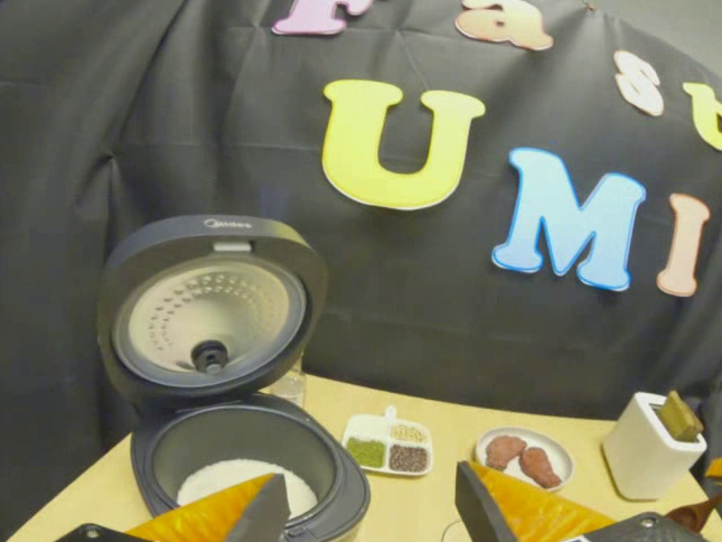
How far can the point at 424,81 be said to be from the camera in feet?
1.585

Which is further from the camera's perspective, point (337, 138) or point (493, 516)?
point (337, 138)

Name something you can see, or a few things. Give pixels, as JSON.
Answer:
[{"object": "holder", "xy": [644, 448]}, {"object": "rice cooker", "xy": [252, 476]}]

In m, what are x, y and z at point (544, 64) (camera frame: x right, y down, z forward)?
(0.306, -0.416, 0.460)

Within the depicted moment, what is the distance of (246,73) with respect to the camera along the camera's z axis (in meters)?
0.498

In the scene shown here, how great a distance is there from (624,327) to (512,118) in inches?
18.63

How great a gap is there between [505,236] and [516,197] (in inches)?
2.93

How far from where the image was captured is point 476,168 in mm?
513

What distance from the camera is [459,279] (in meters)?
0.558

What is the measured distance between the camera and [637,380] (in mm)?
550

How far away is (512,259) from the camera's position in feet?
1.759

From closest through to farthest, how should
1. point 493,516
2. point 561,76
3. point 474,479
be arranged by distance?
point 493,516 → point 474,479 → point 561,76

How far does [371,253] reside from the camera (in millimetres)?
571

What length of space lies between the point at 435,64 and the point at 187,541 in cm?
64.2

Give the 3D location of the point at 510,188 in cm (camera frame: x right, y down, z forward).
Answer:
(23.3, -15.2, 51.7)

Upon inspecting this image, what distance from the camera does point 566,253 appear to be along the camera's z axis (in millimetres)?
526

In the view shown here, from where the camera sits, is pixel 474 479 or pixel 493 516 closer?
pixel 493 516

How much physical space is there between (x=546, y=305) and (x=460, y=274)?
165 millimetres
